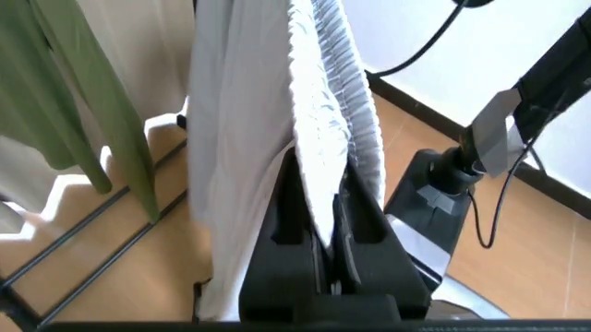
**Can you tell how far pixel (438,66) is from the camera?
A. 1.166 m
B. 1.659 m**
A.

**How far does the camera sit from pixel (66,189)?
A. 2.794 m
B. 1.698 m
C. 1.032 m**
C.

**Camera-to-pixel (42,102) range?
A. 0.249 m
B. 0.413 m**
B.

